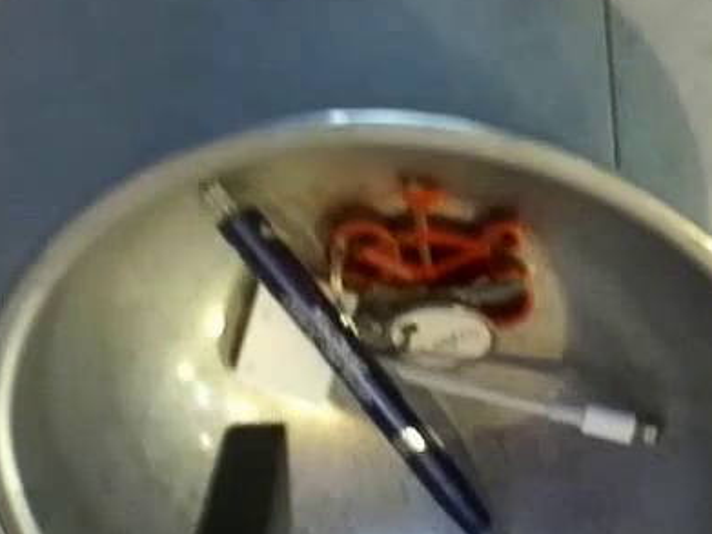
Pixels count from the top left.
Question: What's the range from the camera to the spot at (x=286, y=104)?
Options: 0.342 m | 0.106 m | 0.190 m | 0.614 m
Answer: 0.342 m

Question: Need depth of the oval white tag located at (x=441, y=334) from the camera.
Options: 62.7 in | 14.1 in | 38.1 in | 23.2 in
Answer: 14.1 in

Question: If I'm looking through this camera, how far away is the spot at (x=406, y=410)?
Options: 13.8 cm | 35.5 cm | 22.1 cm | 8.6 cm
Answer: 35.5 cm

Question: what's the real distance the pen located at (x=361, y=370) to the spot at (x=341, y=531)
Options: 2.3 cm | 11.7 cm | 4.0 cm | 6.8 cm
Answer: 6.8 cm

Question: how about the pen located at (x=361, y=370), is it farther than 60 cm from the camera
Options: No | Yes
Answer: No

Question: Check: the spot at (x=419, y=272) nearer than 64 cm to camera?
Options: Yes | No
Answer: Yes

